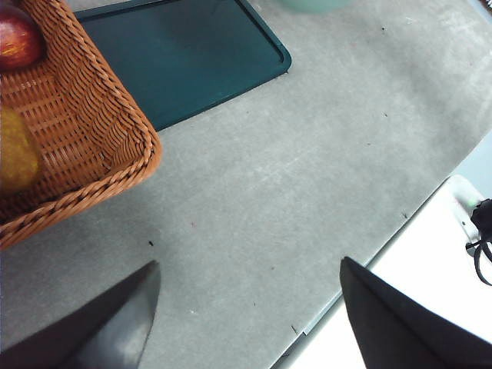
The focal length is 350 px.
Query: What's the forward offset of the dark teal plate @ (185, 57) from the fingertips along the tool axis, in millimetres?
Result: About 343 millimetres.
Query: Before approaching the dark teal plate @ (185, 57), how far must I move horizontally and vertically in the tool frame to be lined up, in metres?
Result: Left 0.081 metres; up 0.068 metres.
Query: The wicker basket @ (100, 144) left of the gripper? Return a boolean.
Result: True
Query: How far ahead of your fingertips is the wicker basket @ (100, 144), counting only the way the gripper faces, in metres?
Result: About 0.211 metres.
